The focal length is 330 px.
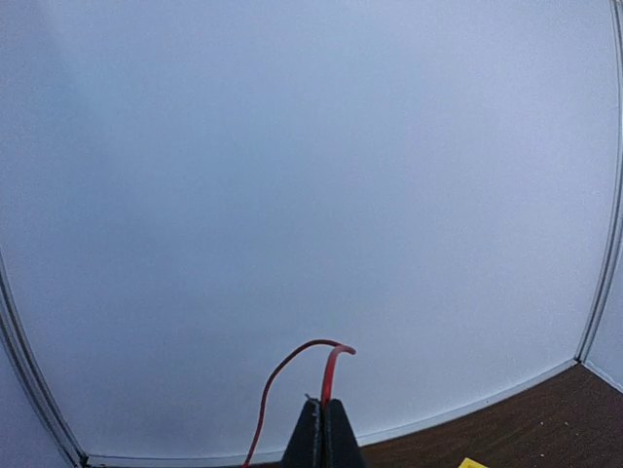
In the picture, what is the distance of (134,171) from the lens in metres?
0.34

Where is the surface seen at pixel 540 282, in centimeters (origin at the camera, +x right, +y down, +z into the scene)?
(43.6, 7.5, 54.5)

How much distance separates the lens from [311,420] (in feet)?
0.26

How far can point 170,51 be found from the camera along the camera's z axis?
1.019 feet

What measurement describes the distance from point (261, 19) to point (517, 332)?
0.69 meters

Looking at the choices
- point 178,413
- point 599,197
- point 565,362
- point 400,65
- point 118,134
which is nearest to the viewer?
point 118,134

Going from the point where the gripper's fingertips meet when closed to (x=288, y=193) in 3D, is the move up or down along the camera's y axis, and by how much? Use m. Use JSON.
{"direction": "up", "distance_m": 0.114}

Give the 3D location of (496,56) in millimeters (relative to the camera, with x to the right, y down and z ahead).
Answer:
(276, -293, 403)

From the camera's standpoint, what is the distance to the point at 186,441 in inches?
17.70

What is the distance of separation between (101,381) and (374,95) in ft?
1.85

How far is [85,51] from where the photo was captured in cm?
28.0

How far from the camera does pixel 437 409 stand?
558 millimetres

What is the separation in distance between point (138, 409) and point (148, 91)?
1.493 feet

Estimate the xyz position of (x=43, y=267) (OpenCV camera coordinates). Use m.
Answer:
(-0.372, 0.032, 0.332)

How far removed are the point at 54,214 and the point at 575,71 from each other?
901 mm

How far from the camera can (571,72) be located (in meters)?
0.45

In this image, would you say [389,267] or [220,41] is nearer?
[220,41]

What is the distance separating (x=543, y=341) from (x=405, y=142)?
56.2 cm

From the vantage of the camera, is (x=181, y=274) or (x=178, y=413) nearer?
(x=181, y=274)

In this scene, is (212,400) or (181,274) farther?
(212,400)

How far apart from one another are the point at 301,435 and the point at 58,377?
53.1 cm

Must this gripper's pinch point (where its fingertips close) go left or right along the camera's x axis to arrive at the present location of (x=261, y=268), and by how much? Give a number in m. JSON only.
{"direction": "left", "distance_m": 0.075}

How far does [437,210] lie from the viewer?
0.45 meters

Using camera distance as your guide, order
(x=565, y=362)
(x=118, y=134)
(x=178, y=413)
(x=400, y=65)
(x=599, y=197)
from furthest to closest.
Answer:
(x=565, y=362) > (x=599, y=197) > (x=178, y=413) > (x=400, y=65) > (x=118, y=134)

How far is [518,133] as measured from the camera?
0.45 m

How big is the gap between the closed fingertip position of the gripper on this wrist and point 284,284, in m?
0.33

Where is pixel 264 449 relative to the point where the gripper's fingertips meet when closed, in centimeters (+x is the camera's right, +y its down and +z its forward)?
(-9.7, 30.2, 39.2)
